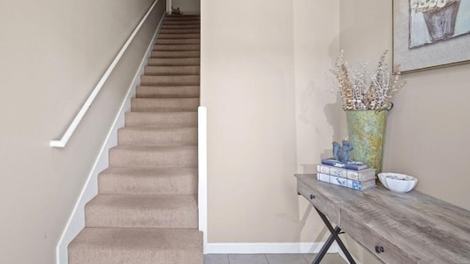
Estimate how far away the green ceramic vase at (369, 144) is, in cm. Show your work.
Opposite edges: (377, 110), (377, 172)
Actual size ≈ 34.8 cm
Size in pixels = 172 − 110 = 62 px
Focal length ≈ 260 px
Depth = focal length × actual size ÷ size in pixels = 260 × 34.8 ÷ 62 = 145.9 cm
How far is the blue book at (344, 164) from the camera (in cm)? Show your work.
Opposite edges: (321, 161), (368, 167)
Actual size ≈ 25.6 cm
Size in pixels = √((368 − 321)² + (167 − 161)²) = 47 px
Depth = focal length × actual size ÷ size in pixels = 260 × 25.6 ÷ 47 = 141.6 cm
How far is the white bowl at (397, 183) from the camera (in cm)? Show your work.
Opposite edges: (377, 177), (417, 182)
Actual size ≈ 19.8 cm
Size in pixels = √((417 − 377)² + (182 − 177)²) = 40 px
Depth = focal length × actual size ÷ size in pixels = 260 × 19.8 ÷ 40 = 128.7 cm
